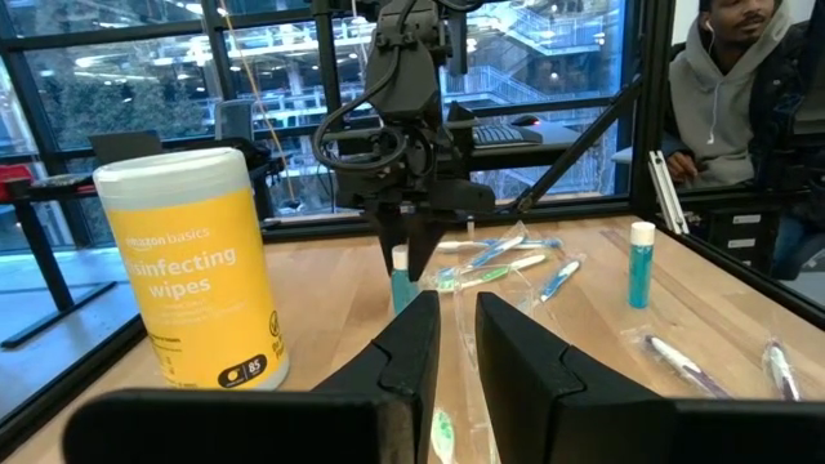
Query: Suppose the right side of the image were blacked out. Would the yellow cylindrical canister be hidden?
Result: No.
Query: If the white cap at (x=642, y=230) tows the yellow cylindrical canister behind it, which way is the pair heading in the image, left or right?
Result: Right.
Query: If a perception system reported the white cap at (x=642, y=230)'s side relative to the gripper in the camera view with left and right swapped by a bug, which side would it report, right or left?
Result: Left.
